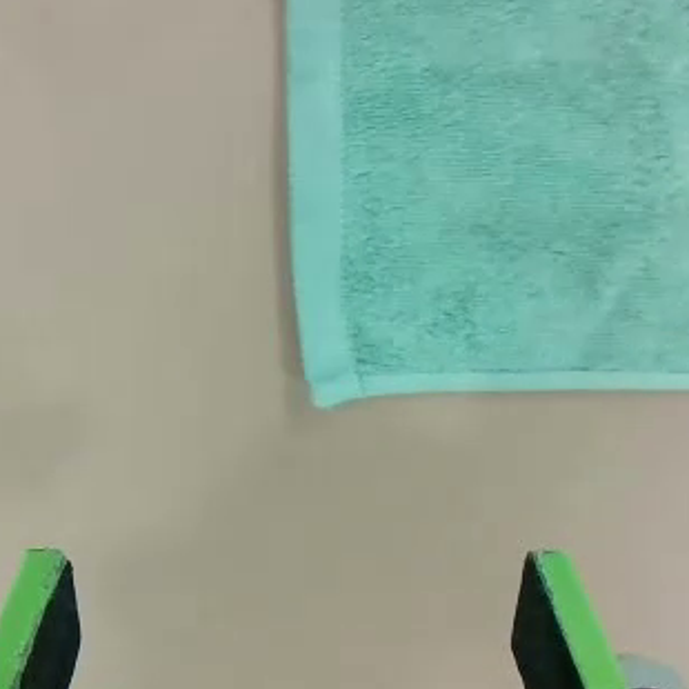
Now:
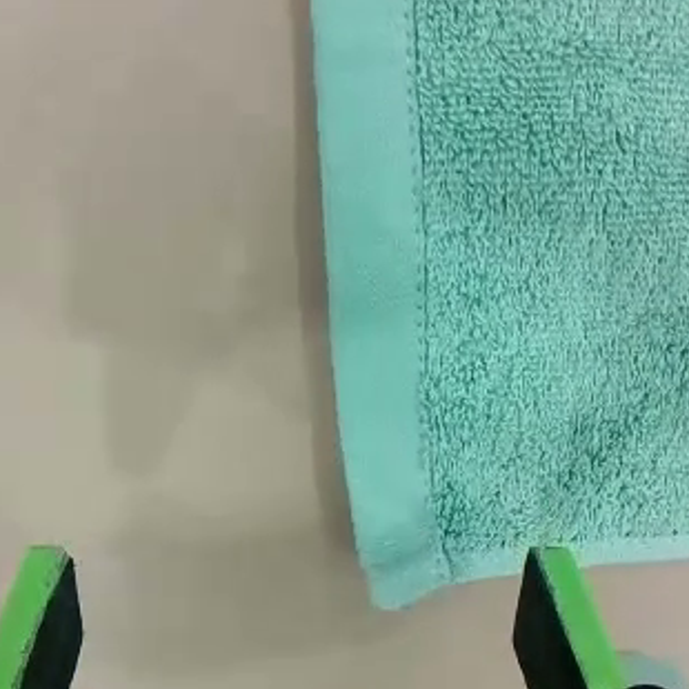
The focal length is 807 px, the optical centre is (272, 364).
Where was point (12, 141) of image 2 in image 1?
[109, 109]
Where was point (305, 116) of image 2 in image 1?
[281, 105]
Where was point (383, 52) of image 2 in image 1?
[326, 71]
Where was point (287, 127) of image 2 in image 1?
[271, 110]
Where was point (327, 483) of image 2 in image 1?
[284, 324]
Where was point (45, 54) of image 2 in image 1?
[134, 60]
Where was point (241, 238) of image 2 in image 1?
[241, 172]
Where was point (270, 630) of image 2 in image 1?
[244, 431]
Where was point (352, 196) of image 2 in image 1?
[305, 150]
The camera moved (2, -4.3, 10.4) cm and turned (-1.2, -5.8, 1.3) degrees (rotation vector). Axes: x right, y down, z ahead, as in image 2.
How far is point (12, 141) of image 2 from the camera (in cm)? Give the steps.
Same point in image 1: (109, 109)
Lens distortion: too large to triangulate
Depth by eye: about 14.0 cm
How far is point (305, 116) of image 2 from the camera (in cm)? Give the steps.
Same point in image 1: (281, 105)
Lens distortion: too large to triangulate
Depth by eye: about 13.6 cm
